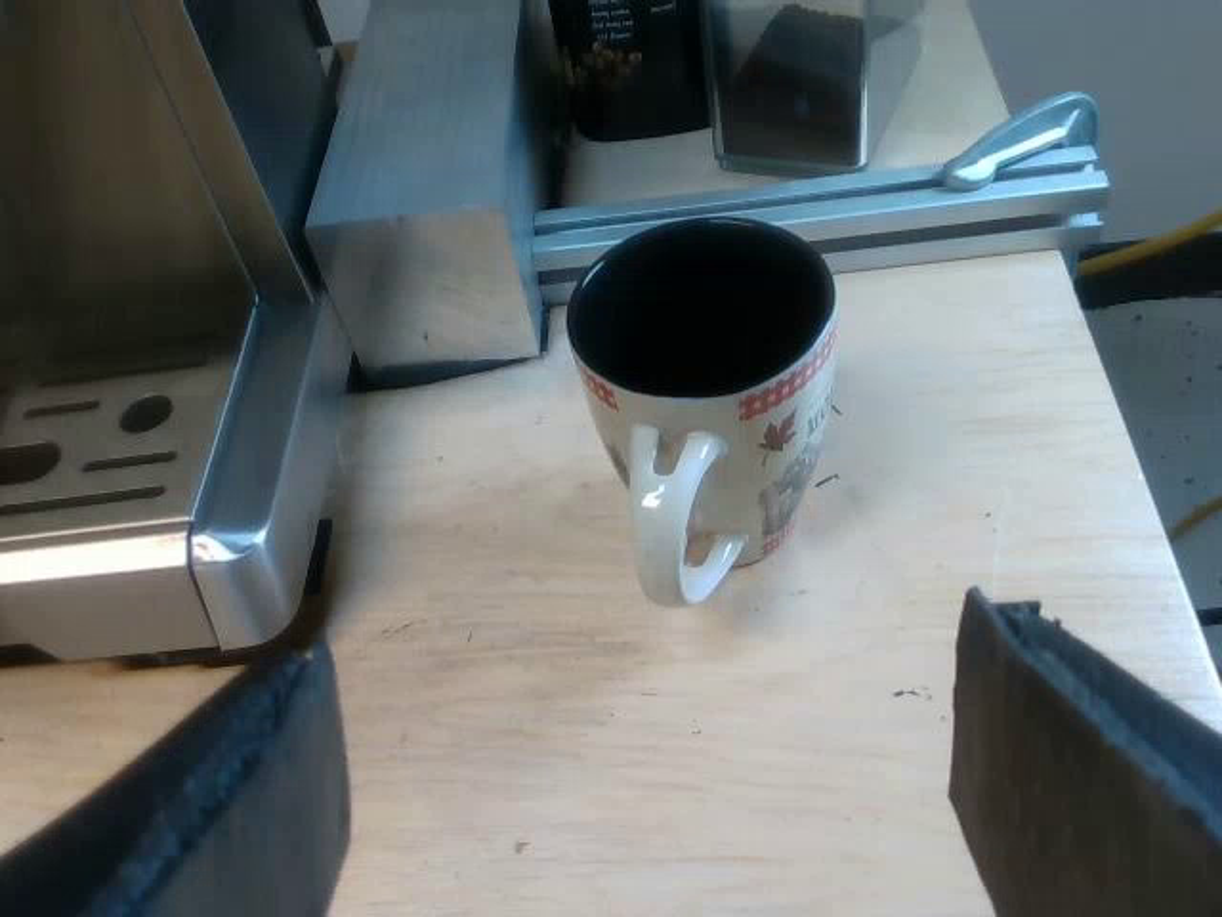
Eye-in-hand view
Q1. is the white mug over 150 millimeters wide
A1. Nope

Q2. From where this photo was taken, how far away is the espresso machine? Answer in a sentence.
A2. In this image, the depth of the espresso machine is roughly 443 millimeters.

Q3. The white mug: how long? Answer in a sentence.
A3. At full length, the white mug measures close to 117 millimeters.

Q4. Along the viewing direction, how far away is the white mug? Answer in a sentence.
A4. The distance between the lens and the white mug is 333 millimeters.

